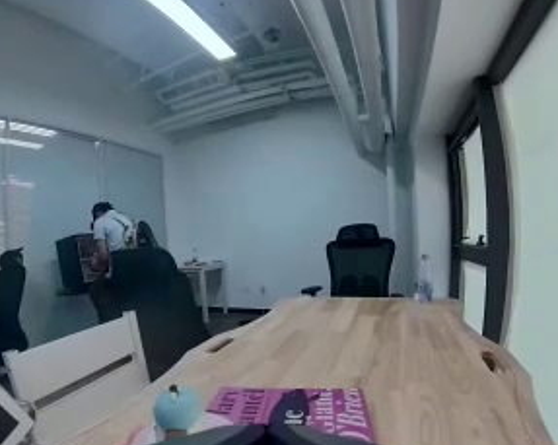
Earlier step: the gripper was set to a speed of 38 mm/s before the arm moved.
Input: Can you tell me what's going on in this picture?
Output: It shows an office-like room with a wooden table in front, a magenta book and a teal round object on it, chairs around it, and a person standing at the back left.
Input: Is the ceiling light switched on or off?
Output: On
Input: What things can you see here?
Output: Wooden table, magenta book, teal round object, clear bottle, chairs, person, ceiling pipes
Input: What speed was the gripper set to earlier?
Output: The gripper was set to 38 mm/s.
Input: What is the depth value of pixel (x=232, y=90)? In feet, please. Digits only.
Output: 11.3
